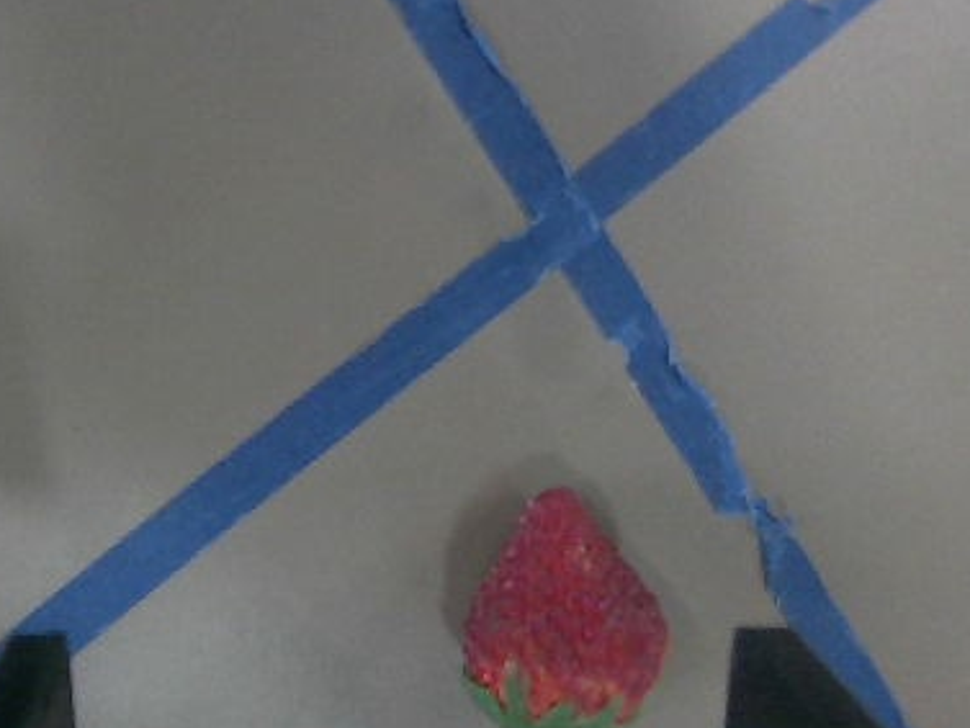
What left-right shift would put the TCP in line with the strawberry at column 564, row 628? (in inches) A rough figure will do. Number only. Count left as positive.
-1
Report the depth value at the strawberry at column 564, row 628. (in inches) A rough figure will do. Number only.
7
